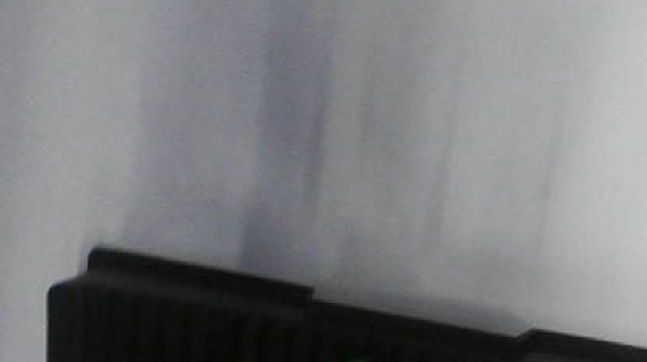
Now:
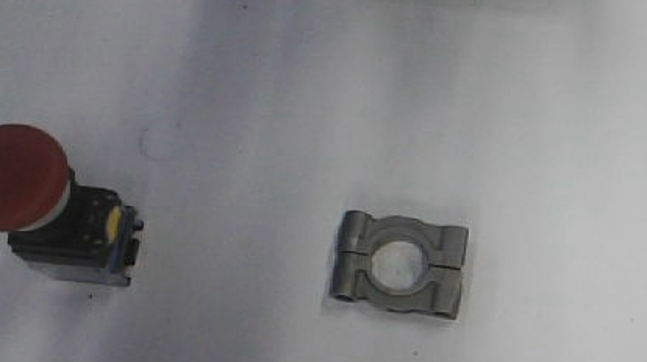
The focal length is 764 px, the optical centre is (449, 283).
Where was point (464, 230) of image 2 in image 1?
out of view
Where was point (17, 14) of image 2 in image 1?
out of view
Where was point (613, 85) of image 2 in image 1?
out of view
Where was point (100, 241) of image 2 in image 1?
out of view
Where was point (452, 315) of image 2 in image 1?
out of view
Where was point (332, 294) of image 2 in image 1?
out of view
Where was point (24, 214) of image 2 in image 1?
out of view
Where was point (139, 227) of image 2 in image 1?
out of view
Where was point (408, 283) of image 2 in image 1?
out of view
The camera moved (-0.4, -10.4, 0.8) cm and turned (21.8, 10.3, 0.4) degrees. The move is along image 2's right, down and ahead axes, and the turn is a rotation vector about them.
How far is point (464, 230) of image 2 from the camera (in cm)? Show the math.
Same point in image 1: out of view, so can't triangulate
Depth ≈ 31.9 cm
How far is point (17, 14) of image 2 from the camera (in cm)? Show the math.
Same point in image 1: out of view, so can't triangulate
Depth ≈ 36.2 cm
